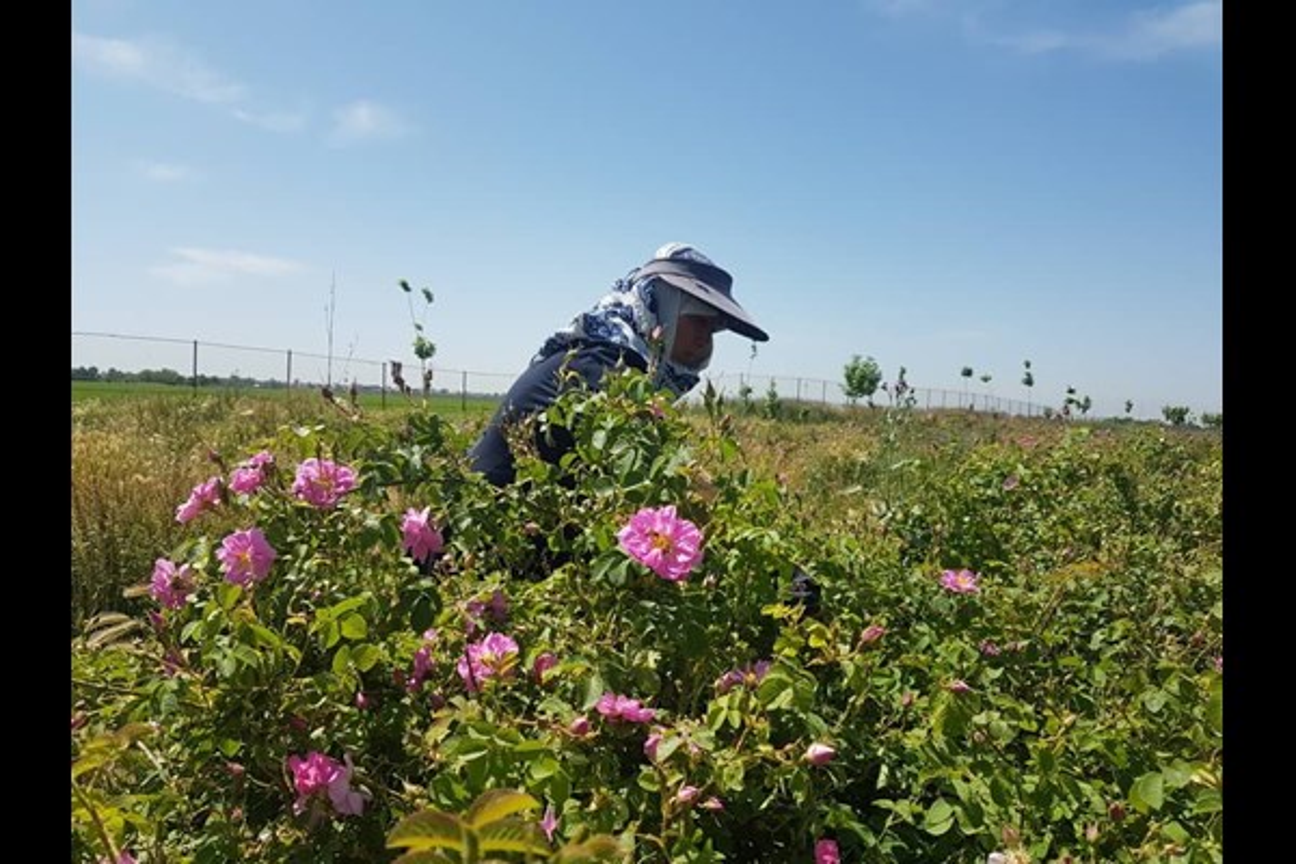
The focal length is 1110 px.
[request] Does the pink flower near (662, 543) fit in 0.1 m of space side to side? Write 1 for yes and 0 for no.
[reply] 1
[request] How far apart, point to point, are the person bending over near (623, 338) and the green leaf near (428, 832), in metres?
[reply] About 1.44 m.
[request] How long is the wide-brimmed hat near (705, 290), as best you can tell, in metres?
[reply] About 0.27 m.
